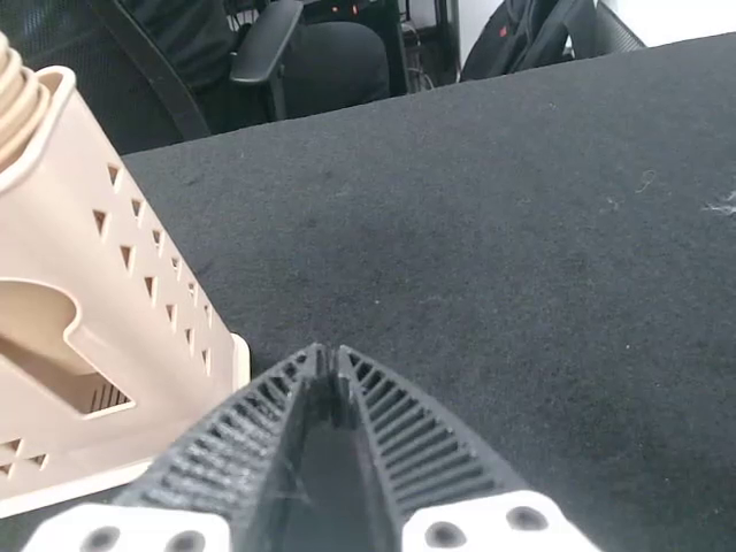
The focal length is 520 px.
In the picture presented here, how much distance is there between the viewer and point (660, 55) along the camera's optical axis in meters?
0.356

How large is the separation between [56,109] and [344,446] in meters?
0.155

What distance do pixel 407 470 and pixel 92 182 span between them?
5.30 inches

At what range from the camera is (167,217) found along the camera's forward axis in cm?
35.6

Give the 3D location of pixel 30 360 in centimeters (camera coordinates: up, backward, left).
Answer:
(-3.2, -18.1, 11.4)

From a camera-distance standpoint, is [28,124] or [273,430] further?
[28,124]

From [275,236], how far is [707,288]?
0.227m

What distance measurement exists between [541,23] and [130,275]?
0.787 m

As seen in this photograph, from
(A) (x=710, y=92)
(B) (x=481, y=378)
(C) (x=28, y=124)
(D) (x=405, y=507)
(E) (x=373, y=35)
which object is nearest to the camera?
(D) (x=405, y=507)

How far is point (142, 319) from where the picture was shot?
0.179 m

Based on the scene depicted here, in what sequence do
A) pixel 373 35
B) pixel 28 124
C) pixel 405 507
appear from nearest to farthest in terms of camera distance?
pixel 405 507, pixel 28 124, pixel 373 35

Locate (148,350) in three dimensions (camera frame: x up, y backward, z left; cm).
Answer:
(-2.9, -18.5, 7.5)

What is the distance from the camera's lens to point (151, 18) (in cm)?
56.0

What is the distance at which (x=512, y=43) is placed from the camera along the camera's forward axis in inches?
32.12

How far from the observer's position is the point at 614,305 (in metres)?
0.240

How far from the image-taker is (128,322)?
175mm

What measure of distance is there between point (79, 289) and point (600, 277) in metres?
0.220

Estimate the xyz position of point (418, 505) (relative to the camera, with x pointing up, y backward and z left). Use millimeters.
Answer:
(-38, -83, -9)

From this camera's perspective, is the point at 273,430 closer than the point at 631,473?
Yes

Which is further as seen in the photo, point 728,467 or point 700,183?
point 700,183

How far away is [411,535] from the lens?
0.245 ft

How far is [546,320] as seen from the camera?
24.2 centimetres

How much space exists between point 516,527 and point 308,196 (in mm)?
279
